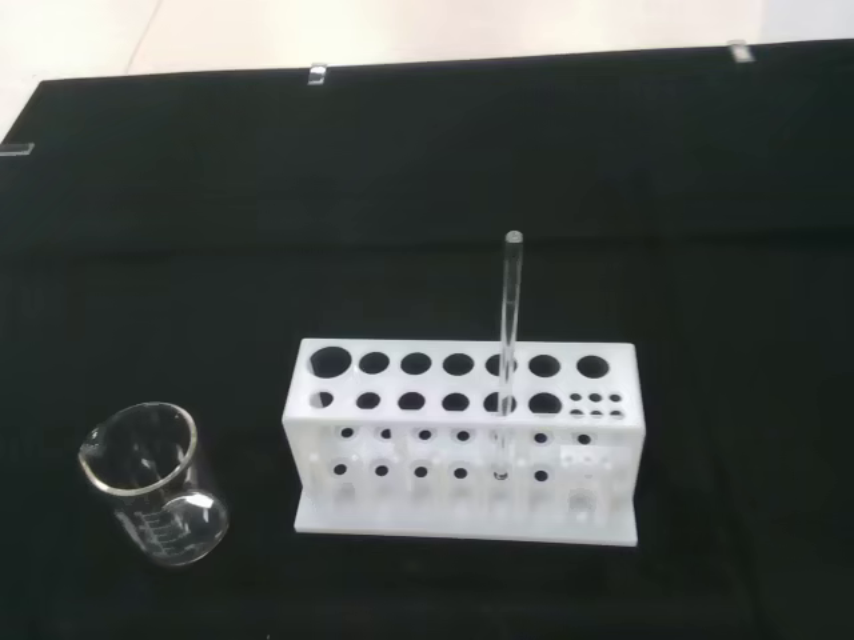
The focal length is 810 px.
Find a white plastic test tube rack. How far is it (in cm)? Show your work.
Pixel: (392, 423)
Edges: (285, 431), (641, 445)
Span in pixels = √((641 − 285)² + (445 − 431)²) = 356 px
Real span ≈ 22.7 cm
Distance = focal length × real span / span in pixels = 810 × 22.7 / 356 = 51.6 cm
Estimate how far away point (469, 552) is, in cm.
54.4
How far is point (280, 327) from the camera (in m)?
0.70
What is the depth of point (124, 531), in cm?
57.0
